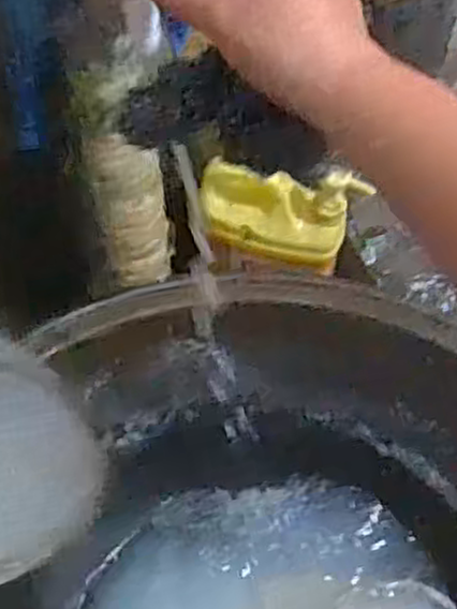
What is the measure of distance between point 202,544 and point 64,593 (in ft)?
0.431

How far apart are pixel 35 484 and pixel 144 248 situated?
0.321 meters

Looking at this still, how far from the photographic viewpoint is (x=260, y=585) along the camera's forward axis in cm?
76.9

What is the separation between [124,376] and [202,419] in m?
0.098

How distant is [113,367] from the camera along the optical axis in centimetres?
74.8

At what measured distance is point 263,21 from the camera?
1.150 feet

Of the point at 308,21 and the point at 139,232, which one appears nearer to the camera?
the point at 308,21

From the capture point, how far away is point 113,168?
0.609m

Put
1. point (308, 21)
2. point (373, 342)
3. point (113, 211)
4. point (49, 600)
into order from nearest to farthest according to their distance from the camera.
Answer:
point (308, 21), point (113, 211), point (49, 600), point (373, 342)

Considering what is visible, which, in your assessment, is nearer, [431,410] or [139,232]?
[139,232]

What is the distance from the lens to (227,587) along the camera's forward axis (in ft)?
2.519

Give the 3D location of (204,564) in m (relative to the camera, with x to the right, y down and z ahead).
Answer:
(-0.022, 0.241, 0.775)

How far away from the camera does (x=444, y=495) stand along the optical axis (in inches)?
30.43

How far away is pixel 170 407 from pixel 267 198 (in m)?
0.220

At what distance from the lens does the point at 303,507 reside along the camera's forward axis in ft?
2.627

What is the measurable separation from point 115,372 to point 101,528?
14.8 centimetres

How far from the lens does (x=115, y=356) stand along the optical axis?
2.446ft

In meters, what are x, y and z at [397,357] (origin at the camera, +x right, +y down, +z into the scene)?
(0.164, 0.051, 0.790)

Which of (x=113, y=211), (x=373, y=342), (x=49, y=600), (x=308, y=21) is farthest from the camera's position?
(x=373, y=342)

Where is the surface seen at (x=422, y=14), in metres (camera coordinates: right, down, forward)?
(0.199, -0.298, 0.818)

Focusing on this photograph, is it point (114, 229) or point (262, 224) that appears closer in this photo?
point (114, 229)

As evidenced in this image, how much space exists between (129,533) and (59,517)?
0.376 meters

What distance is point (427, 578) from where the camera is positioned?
29.74 inches
